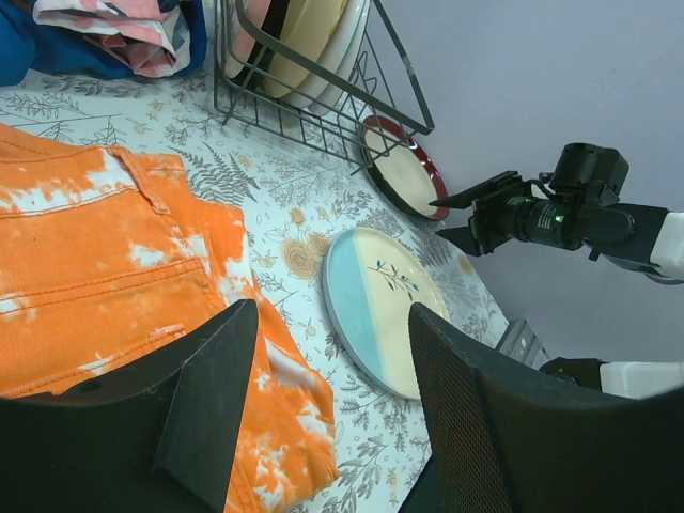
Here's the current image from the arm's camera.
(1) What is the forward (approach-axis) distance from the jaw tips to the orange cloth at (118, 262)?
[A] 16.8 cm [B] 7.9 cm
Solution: [B] 7.9 cm
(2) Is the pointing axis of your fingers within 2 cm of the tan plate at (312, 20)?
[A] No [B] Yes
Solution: [A] No
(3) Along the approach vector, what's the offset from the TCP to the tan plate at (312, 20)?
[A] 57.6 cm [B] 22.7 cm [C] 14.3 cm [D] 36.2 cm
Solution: [D] 36.2 cm
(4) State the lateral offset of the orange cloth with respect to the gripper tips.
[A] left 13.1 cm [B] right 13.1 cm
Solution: [A] left 13.1 cm
